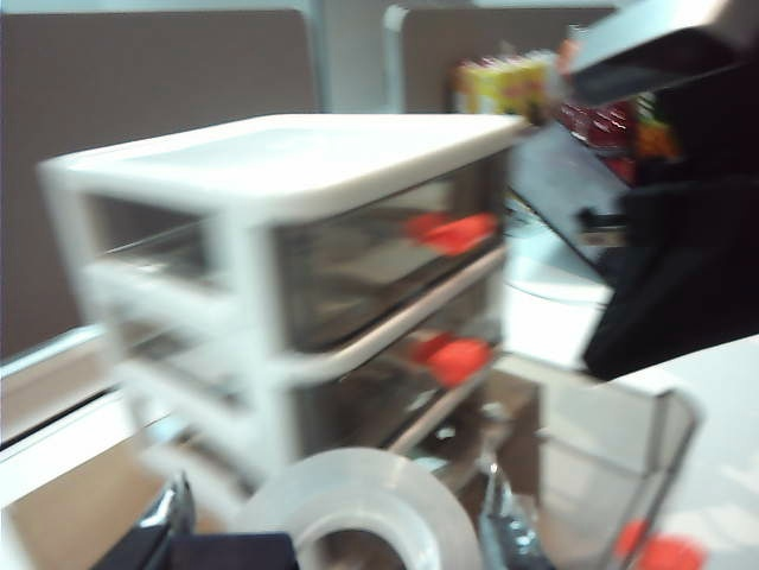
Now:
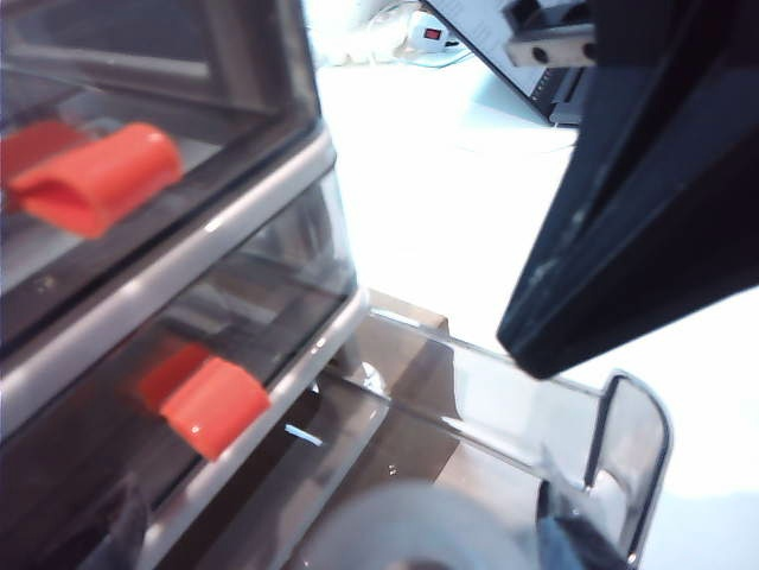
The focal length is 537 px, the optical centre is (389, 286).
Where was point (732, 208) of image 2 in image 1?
[734, 265]
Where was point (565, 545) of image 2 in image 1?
on the gripper
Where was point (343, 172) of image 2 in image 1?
hidden
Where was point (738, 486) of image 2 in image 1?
out of view
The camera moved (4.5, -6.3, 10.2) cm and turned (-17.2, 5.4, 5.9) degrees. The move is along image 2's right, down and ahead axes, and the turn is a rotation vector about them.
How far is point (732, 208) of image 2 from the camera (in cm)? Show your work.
Match in image 1: (734, 265)
Lens distortion: small
Without the rotation = (734, 265) rotated by (17.2, -5.4, -5.9) degrees = (674, 68)
Parallax in y = 68 - 208 = -140 px
Pixels from centre = 68 - 286 = -218 px
Depth = (focal length * move down - pixels from centre * move ahead) / parallax = (537 * (-6.3) - (-218) * 10.2) / (-140) = (-3383.1 - (-2223.6)) / (-140) = -1159.5 / (-140) = 8.3 cm
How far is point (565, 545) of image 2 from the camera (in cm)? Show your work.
Match in image 1: it moves with the camera, so can't triangulate
Depth by eye: about 8.2 cm
